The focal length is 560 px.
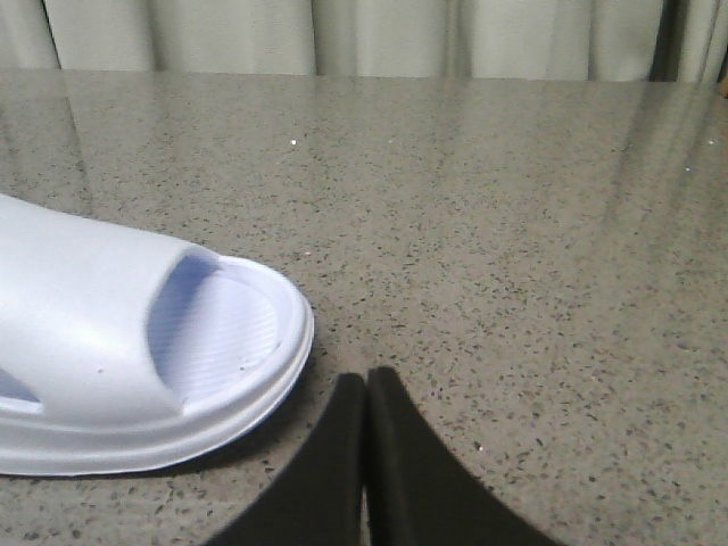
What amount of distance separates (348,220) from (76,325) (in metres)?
0.172

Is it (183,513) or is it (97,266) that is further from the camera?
(97,266)

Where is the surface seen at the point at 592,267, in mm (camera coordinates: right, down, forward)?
(110, 3, 275)

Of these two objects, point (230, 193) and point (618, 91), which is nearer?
point (230, 193)

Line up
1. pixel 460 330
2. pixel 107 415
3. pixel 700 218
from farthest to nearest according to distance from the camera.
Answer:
pixel 700 218, pixel 460 330, pixel 107 415

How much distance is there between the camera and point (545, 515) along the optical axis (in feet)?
0.524

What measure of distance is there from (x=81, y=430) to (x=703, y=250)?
293 millimetres

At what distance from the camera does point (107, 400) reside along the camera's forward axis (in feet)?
0.506

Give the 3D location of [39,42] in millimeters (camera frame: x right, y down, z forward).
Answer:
(-332, -221, 567)

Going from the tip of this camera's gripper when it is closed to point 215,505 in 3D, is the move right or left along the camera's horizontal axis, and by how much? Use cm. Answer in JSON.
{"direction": "left", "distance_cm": 4.4}

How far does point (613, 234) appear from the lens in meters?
0.305

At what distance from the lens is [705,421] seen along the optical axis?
0.191m

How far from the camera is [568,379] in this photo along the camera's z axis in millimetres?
207

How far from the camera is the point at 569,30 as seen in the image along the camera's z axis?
1.878 feet

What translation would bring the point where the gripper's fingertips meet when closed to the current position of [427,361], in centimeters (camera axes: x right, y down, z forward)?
(2.2, 0.6, 9.6)

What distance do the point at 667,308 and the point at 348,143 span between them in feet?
0.819

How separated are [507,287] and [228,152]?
9.11 inches

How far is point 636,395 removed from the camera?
0.660 ft

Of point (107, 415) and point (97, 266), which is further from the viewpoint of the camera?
point (97, 266)

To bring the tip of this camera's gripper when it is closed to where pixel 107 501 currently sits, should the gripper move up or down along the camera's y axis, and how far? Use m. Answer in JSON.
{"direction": "down", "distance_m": 0.037}

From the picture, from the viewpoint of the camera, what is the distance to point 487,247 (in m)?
0.289

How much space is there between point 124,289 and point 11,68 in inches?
21.01

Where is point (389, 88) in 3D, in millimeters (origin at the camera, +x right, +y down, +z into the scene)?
(21, -171, 552)

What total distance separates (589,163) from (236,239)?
25.4cm

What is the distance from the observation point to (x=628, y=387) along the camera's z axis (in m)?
0.205

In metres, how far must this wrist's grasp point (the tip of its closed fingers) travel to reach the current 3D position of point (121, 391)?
0.078

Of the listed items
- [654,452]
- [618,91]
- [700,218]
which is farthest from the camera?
[618,91]
